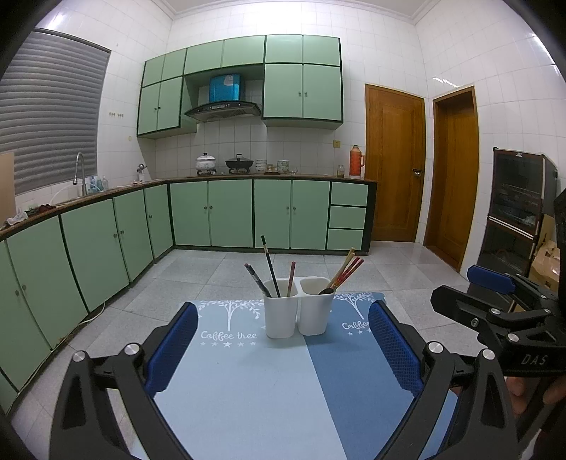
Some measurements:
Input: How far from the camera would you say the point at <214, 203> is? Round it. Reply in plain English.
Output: It's 2.1 m away.
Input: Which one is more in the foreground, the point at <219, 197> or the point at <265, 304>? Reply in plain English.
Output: The point at <265, 304> sits closer.
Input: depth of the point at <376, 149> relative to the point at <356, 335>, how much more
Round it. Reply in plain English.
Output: Roughly 1.8 m farther from the camera.
